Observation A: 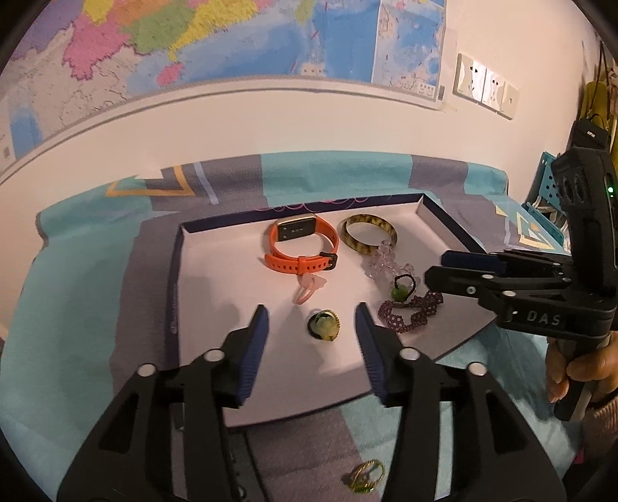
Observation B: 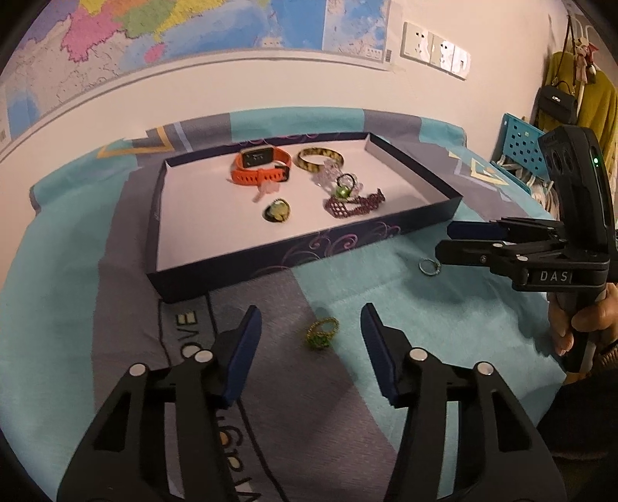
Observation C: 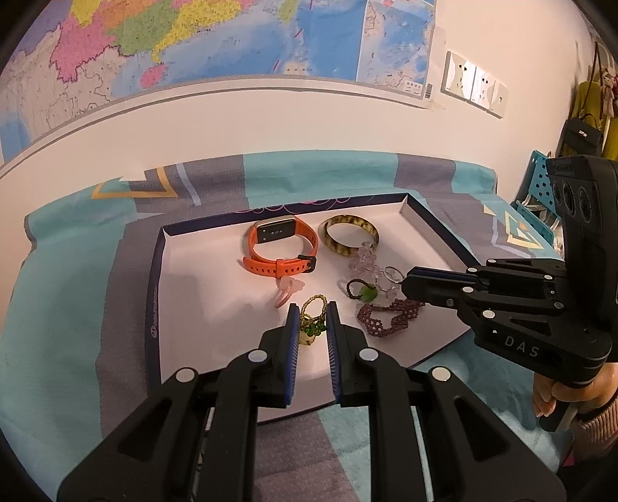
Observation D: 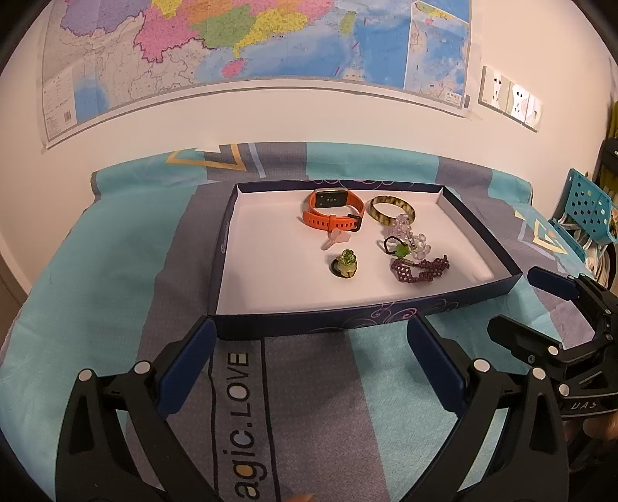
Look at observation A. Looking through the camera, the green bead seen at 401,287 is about 19 centimeters away.
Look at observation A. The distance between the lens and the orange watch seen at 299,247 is 23 centimeters.
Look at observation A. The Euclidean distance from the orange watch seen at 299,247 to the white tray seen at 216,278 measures 9 centimeters.
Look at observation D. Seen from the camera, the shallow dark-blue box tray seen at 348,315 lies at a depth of 15 centimeters.
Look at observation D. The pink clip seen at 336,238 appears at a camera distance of 24 centimeters.
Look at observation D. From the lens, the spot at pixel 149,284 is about 19 centimeters away.
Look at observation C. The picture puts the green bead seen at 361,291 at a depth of 20 centimeters.
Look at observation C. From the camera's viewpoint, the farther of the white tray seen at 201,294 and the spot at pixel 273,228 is the spot at pixel 273,228.
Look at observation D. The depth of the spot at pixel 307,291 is 19 centimeters.
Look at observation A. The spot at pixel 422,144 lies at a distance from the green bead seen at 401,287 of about 31 centimeters.
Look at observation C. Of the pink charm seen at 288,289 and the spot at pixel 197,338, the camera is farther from the pink charm seen at 288,289.
